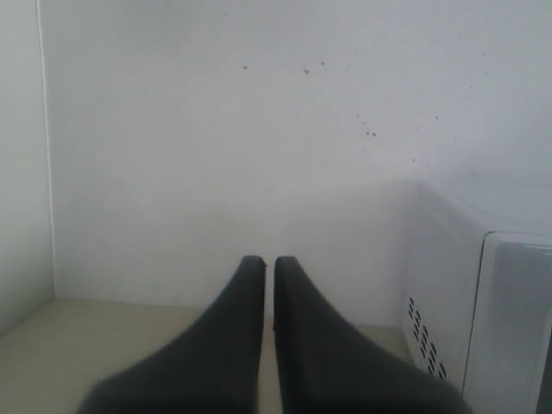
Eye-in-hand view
- Give a pixel on a plain white wall, and its distance along the optical axis in inches. Write 'missing' for anything that's not in the picture.
= <260, 129>, 24.7 inches
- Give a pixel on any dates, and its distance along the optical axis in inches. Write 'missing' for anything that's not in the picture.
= missing
- Does the point at <168, 360> lie beyond 6 inches of the camera?
= No
- What's the distance to the point at <65, 117> from the camera position (inches)? Digits only.
= 25.8
